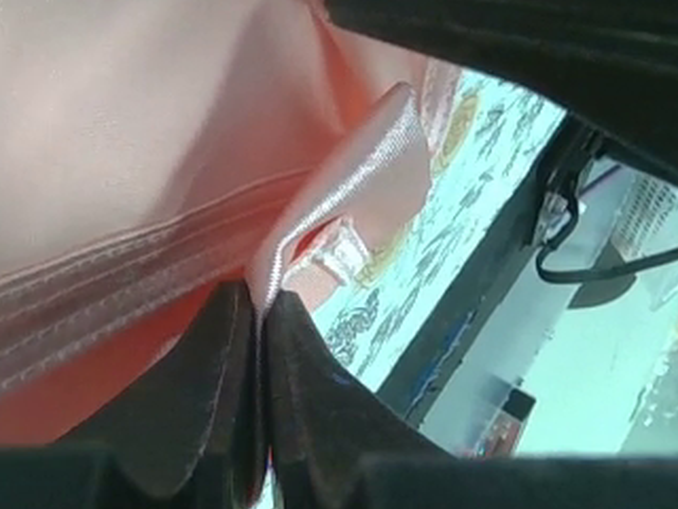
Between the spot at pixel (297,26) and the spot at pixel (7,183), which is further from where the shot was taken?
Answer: The spot at pixel (297,26)
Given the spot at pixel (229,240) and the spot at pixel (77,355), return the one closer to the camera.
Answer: The spot at pixel (77,355)
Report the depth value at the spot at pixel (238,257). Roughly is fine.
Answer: 6 inches
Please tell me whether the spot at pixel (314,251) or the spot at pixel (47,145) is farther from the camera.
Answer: The spot at pixel (314,251)
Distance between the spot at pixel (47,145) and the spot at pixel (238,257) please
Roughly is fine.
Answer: 2 inches
